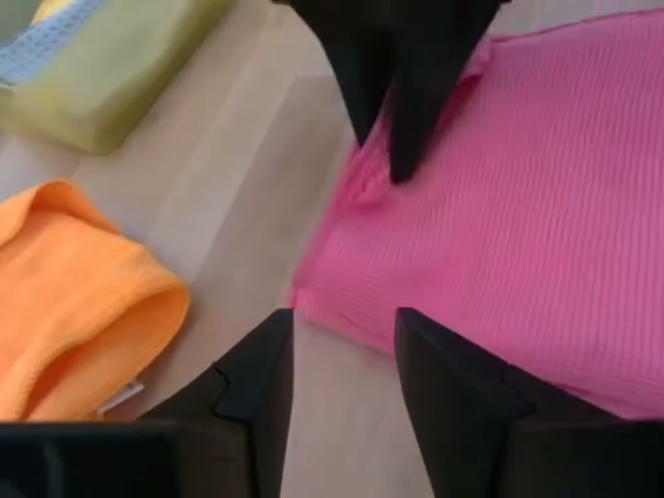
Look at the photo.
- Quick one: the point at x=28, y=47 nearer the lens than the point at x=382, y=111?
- No
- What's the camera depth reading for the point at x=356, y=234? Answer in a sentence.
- The depth is 18.1 cm.
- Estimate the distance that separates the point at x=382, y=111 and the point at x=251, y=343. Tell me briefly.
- Roughly 12.5 cm in a straight line.
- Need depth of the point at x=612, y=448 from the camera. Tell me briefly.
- Somewhere near 4.3 cm.
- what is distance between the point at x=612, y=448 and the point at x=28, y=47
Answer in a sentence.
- They're about 36.5 cm apart.
